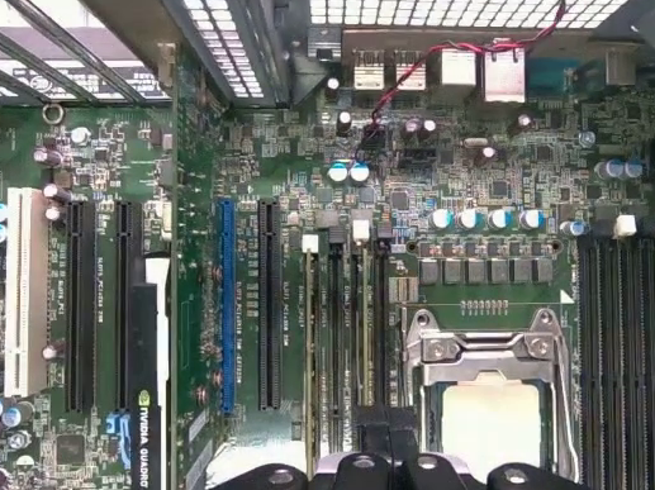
[request] Tell me which of the surface at (x=186, y=441) and the surface at (x=436, y=76) sits nearer to the lens.
A: the surface at (x=186, y=441)
B: the surface at (x=436, y=76)
[reply] A
[request] Tell me the distance between the surface at (x=288, y=337) and the socket at (x=489, y=413).
A: 17.7 centimeters
B: 2.7 centimeters
C: 9.4 centimeters
D: 5.0 centimeters
[reply] C
[request] Pick the farther one: the surface at (x=393, y=158) or the surface at (x=312, y=29).
A: the surface at (x=312, y=29)
B: the surface at (x=393, y=158)
[reply] B
[request] Give me the range from the camera to the socket at (x=489, y=413).
A: 21.5 centimeters
B: 39.7 centimeters
[reply] A
